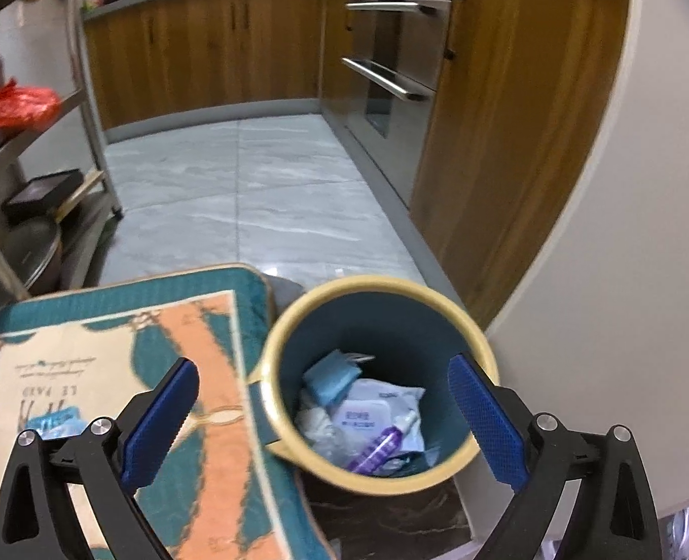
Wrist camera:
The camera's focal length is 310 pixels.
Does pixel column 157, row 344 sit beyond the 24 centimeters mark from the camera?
yes
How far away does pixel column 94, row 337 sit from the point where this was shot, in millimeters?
It's 317 millimeters away.
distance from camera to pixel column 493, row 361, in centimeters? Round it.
I'd estimate 32 centimeters.
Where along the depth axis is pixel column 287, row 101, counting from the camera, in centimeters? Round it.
That's 142 centimeters.
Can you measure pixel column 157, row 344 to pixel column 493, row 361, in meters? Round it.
They're about 0.40 meters apart.
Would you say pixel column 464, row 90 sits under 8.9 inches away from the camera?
no
